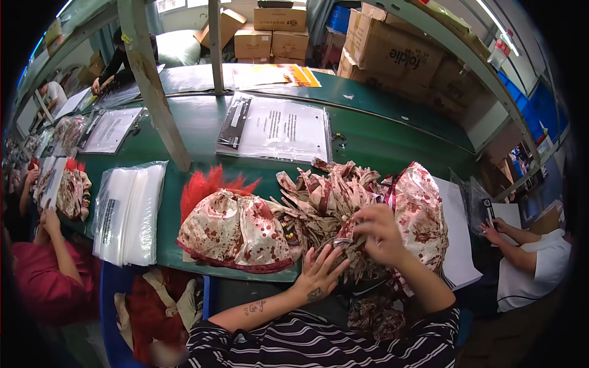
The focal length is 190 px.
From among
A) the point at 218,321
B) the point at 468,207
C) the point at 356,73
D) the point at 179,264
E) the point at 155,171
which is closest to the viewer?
the point at 218,321

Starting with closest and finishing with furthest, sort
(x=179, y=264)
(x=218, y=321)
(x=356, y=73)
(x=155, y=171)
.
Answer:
(x=218, y=321) → (x=179, y=264) → (x=155, y=171) → (x=356, y=73)

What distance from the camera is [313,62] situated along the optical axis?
2115mm

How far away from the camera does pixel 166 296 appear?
0.558 meters

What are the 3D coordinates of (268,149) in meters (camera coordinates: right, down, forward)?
(-0.071, -0.132, 0.635)

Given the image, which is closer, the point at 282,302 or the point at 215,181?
the point at 282,302

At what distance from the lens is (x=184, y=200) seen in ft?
1.400

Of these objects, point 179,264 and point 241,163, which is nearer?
point 179,264

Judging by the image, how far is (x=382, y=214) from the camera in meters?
0.339

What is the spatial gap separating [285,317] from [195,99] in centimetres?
97.7

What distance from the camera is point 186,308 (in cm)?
49.3

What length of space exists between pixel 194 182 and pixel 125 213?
27.3 centimetres

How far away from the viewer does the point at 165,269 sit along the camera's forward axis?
64.8cm

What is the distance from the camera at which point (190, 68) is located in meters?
0.954

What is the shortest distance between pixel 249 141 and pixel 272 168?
0.131 metres

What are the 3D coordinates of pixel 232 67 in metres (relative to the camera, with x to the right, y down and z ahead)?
(-0.310, -0.665, 0.848)

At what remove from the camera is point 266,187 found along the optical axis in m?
0.581

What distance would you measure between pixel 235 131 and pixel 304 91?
44.5 cm

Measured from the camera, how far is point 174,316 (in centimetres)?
49.1

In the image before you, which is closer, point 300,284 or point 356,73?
point 300,284

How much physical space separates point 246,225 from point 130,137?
27.40 inches

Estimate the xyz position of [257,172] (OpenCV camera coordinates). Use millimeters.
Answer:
(-103, -51, 602)

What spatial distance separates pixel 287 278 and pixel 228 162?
1.388ft
